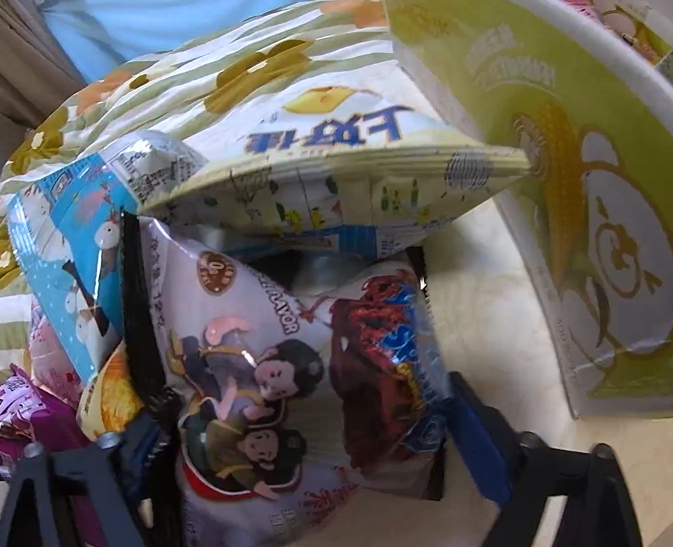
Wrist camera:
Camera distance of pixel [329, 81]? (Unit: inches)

19.5 inches

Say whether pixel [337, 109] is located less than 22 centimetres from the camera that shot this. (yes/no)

yes

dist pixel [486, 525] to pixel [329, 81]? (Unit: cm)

62.7 centimetres

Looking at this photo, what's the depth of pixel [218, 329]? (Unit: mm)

74 millimetres

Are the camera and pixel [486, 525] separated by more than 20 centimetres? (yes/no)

no

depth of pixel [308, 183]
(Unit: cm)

8.0 centimetres

